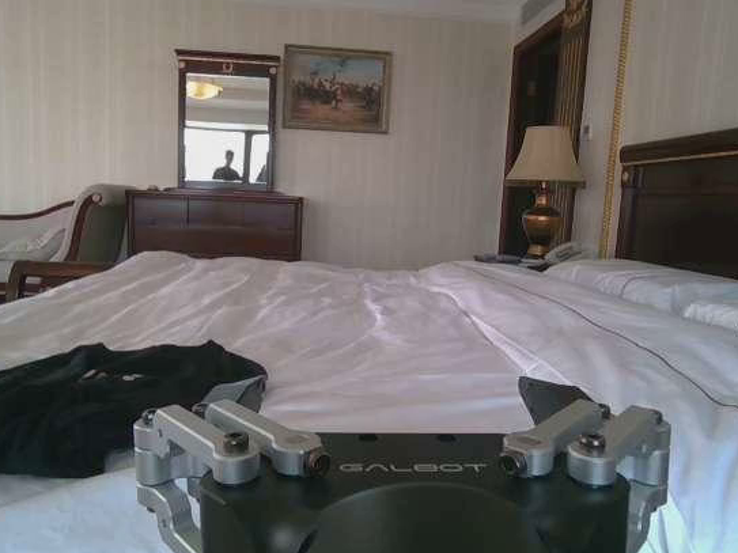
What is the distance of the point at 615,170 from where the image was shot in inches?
99.37

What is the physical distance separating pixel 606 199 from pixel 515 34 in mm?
1912

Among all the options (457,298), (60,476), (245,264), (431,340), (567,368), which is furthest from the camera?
(245,264)

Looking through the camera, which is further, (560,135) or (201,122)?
(201,122)

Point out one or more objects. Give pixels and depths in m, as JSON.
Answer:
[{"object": "shirt", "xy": [76, 404], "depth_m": 0.565}]

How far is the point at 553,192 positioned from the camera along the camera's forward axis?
291.7cm

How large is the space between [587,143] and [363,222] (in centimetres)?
171.9

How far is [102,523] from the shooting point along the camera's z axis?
0.47 m

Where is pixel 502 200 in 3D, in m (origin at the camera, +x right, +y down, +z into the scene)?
(1.012, -0.580, 4.027)

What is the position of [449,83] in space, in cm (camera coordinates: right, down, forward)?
(59.2, -143.0, 389.0)

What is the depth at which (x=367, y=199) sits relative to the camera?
3953 mm

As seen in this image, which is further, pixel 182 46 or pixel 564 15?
pixel 182 46

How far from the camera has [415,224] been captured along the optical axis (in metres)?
4.02

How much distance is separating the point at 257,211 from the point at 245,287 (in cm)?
205.5

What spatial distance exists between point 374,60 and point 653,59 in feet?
6.72

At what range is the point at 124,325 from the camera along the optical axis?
1049 millimetres

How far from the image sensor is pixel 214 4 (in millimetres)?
3631

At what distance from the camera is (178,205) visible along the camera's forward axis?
337.3 cm
